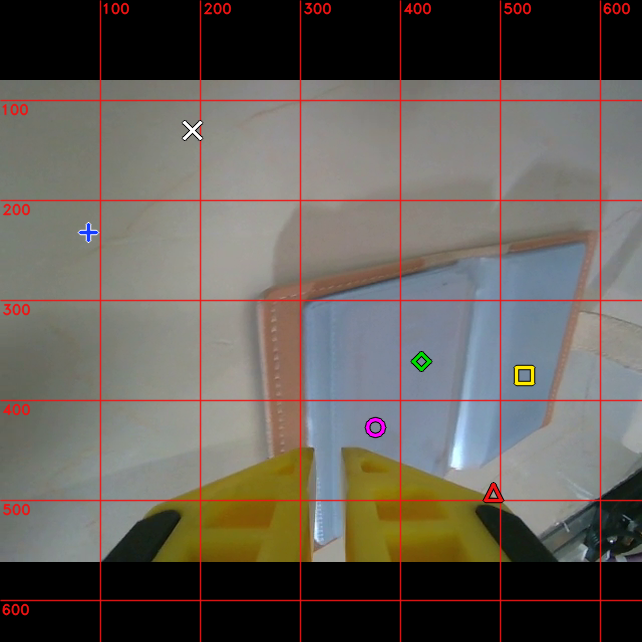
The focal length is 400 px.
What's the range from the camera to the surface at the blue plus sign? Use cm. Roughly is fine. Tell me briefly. Roughly 8 centimetres from the viewpoint.
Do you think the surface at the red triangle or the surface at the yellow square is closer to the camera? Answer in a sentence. The surface at the yellow square sits closer.
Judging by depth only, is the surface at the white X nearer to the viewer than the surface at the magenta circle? yes
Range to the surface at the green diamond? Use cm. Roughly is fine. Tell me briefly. 13 centimetres or so.
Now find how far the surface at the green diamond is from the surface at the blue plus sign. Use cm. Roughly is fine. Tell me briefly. Straight line: 10 centimetres.
